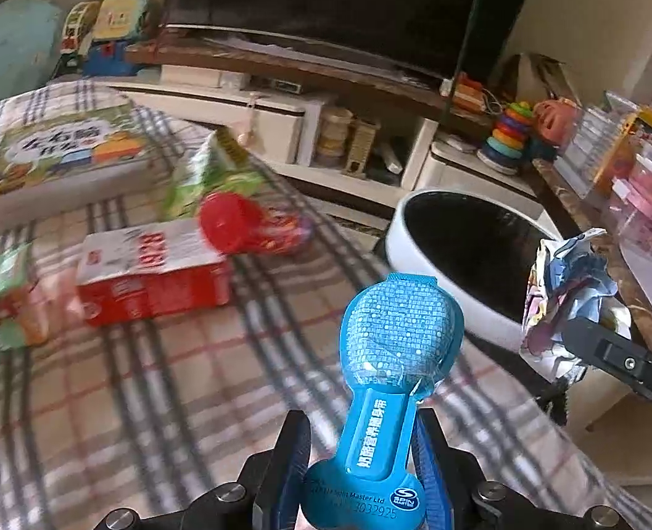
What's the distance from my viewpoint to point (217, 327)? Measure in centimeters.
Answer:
20.3 centimeters
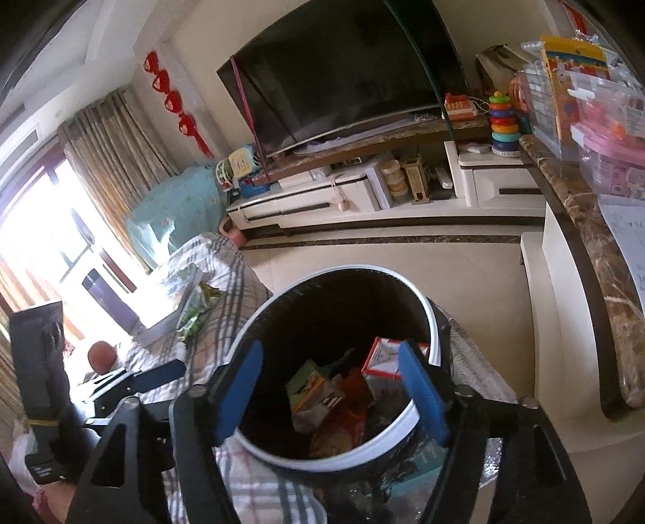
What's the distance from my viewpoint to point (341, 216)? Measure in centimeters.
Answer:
122.8 centimeters
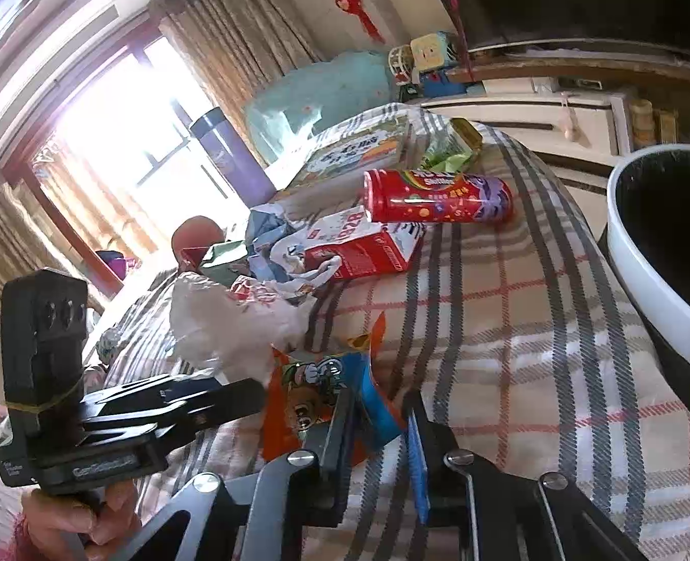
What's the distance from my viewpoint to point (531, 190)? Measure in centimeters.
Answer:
17.9 centimeters
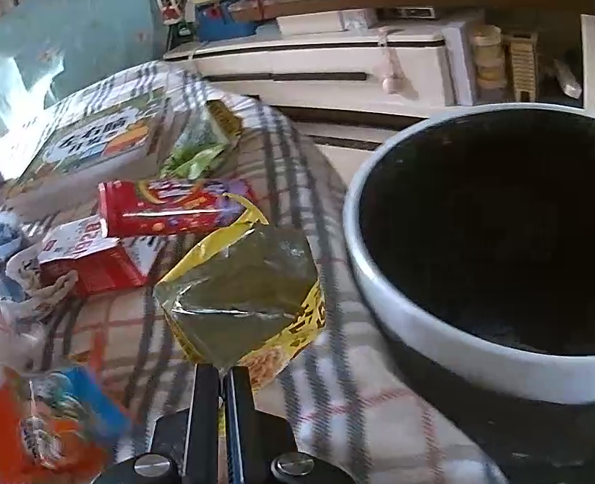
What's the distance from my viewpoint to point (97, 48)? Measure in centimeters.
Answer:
150.0 centimeters
